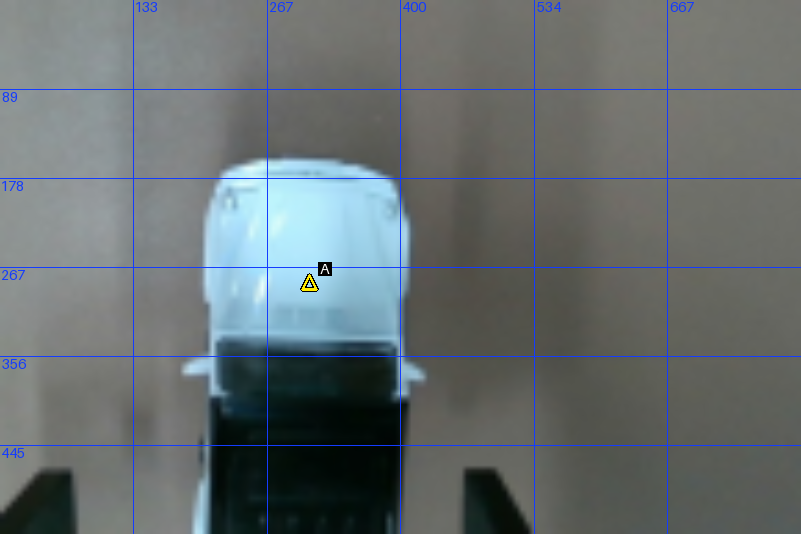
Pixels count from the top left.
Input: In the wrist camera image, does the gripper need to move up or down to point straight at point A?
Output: Up
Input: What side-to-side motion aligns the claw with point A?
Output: 1 cm to the right
